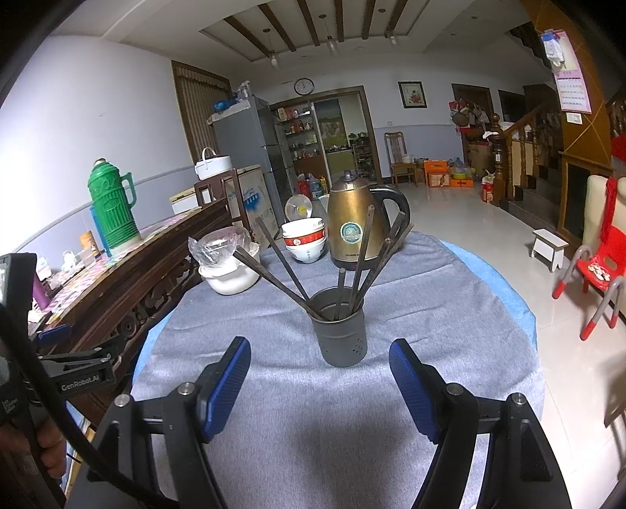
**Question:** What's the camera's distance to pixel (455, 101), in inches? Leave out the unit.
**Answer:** 127.8

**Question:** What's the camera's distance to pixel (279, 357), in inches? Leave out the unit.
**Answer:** 15.7

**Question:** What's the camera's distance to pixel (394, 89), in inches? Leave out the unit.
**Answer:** 132.8

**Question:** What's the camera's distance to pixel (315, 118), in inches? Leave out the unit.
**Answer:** 158.1

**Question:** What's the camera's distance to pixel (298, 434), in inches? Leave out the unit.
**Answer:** 10.5

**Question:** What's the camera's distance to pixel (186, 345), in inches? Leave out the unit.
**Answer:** 18.4

